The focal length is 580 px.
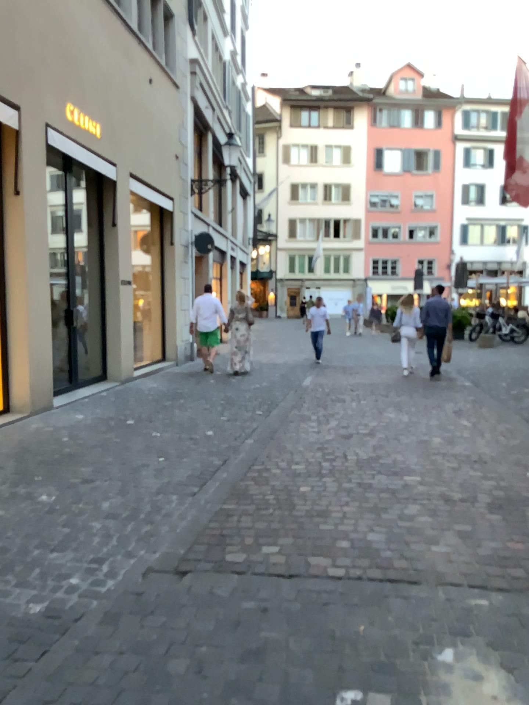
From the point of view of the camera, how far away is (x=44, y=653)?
7.33 feet

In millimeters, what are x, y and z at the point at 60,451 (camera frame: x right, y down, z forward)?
(-1719, 907, 4934)

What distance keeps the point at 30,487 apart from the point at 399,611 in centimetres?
277

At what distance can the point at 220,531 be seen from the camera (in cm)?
343

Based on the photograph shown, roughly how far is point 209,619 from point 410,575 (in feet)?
3.34

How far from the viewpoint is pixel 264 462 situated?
4793 millimetres

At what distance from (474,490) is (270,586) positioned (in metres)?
1.97

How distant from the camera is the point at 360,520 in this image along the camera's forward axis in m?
3.55

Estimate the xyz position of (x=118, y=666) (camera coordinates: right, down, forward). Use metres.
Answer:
(-0.54, 1.19, 2.15)

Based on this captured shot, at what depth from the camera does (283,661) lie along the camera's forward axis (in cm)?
216

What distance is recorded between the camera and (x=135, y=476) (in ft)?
14.6

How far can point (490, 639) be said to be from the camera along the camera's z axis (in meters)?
2.27

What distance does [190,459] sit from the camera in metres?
4.88

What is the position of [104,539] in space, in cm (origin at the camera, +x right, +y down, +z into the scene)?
(-91, 112, 333)

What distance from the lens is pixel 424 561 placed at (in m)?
2.98
